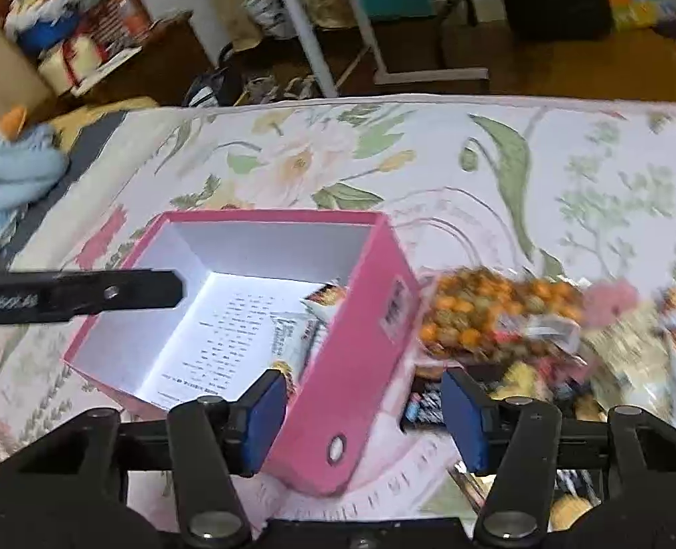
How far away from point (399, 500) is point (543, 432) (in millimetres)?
299

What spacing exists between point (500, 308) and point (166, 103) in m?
1.301

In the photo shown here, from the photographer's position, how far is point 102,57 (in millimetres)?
1318

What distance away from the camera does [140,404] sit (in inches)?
14.69

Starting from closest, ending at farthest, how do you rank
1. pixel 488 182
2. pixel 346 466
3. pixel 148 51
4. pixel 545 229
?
pixel 346 466
pixel 545 229
pixel 488 182
pixel 148 51

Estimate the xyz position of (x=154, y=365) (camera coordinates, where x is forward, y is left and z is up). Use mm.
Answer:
(538, 209, -103)

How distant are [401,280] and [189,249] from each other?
281 mm

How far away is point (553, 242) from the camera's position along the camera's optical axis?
1.436 ft

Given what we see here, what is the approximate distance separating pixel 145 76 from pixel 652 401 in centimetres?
144.3

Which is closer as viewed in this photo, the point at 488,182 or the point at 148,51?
the point at 488,182

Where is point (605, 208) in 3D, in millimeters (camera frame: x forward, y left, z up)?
(438, -261, 65)

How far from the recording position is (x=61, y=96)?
1.277 meters

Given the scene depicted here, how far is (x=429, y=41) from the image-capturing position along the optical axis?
1501mm

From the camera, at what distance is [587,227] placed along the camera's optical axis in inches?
17.04

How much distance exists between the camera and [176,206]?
2.443 feet

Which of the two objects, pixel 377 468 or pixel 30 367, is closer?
pixel 377 468

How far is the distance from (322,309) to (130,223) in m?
0.469

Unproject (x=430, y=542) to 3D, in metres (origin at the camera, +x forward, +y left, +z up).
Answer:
(0.056, -0.011, -0.034)

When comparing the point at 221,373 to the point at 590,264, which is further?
the point at 221,373

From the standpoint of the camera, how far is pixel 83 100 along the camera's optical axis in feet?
4.056

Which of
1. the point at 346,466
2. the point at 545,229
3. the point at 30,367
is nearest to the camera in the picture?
the point at 346,466

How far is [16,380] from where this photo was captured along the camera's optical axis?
0.649 metres

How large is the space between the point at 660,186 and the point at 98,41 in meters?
1.555
